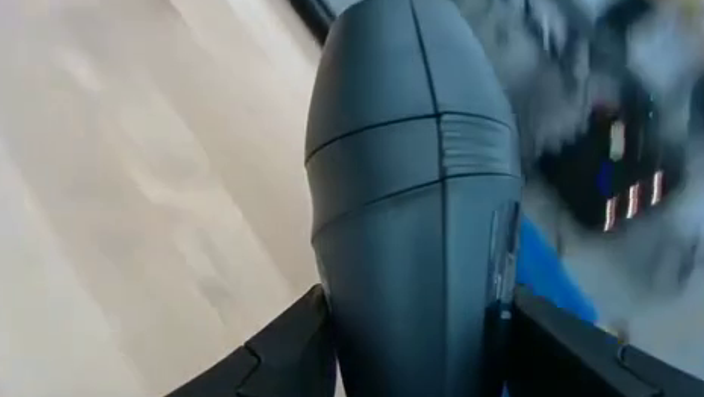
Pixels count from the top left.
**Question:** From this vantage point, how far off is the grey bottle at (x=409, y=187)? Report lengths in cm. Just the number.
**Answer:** 8.0

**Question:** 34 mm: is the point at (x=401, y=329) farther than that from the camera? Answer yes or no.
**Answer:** Yes.

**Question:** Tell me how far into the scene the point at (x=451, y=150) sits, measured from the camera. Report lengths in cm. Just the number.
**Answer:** 8.0

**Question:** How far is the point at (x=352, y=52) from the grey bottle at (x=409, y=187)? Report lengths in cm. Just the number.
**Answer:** 2.8

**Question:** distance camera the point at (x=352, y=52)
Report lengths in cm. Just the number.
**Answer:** 8.9

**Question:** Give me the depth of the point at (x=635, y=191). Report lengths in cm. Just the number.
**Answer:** 243.2

